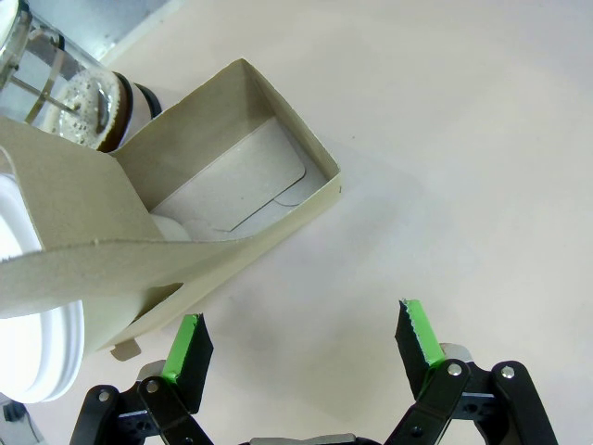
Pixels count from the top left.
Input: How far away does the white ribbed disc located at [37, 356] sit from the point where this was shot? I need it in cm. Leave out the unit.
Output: 9
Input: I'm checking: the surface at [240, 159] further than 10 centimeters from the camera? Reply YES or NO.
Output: YES.
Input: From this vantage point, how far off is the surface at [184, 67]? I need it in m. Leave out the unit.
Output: 0.27
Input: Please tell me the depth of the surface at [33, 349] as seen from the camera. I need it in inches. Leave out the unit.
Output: 4
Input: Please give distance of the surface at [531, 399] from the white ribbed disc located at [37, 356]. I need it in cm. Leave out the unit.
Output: 17
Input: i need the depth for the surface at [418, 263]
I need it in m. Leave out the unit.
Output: 0.23
